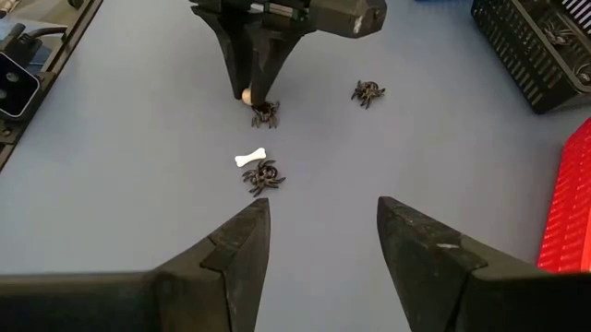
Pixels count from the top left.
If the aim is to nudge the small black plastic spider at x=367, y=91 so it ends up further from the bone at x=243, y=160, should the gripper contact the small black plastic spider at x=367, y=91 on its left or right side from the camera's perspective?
left
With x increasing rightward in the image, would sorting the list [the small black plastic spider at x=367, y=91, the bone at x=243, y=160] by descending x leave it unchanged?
yes
